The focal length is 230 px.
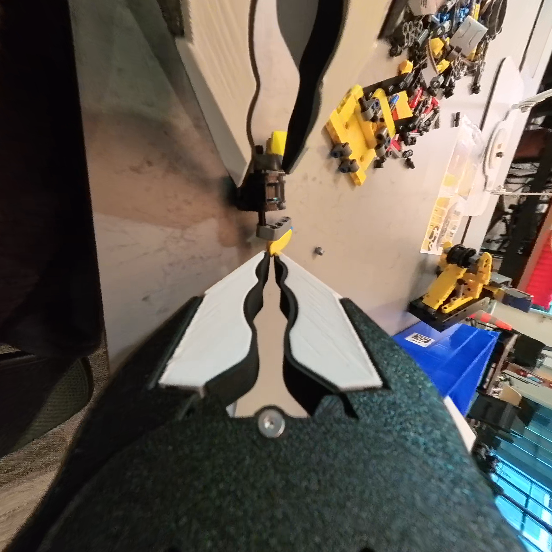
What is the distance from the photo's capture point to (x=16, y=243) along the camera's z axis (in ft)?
0.373

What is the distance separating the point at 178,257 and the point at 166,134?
6.4cm

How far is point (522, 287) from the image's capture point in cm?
130.0

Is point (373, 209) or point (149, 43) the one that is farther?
point (373, 209)

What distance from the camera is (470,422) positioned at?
3199mm

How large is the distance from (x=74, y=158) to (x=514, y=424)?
4699 mm

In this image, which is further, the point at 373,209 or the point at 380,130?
the point at 373,209

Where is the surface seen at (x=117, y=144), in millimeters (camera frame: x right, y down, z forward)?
(-73, -61, 107)

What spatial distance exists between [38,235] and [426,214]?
1.321ft

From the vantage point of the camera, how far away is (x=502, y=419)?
9.077 ft

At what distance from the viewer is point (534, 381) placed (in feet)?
14.034

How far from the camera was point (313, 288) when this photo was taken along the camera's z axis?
10.1cm

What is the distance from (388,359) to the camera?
7.1cm

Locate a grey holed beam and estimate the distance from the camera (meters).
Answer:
(273, 231), 0.143 meters

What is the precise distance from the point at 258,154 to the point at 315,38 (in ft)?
0.177

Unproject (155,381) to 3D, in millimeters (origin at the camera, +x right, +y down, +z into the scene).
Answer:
(-34, 29, 64)

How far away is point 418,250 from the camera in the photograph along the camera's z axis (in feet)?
1.148
